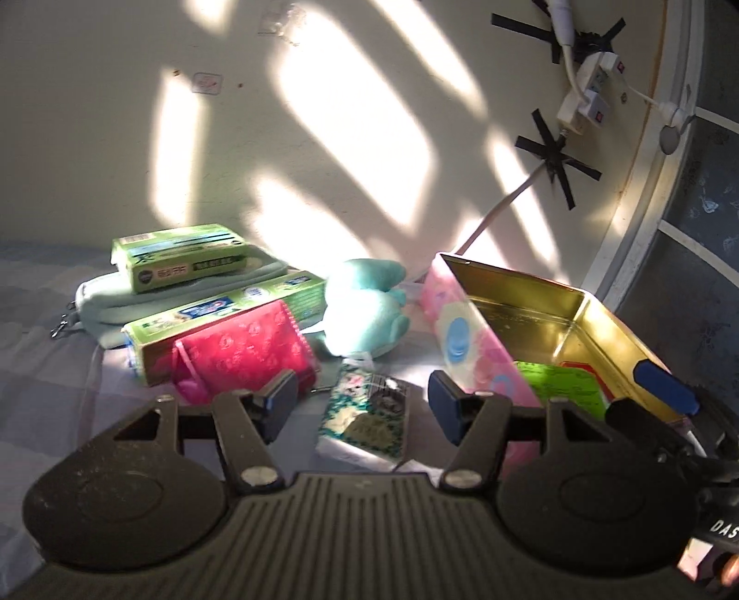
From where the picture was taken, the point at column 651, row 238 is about 507 mm away.
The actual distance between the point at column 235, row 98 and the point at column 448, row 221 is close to 325 mm.
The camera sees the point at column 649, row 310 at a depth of 521 mm.
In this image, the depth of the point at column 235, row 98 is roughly 313 mm.
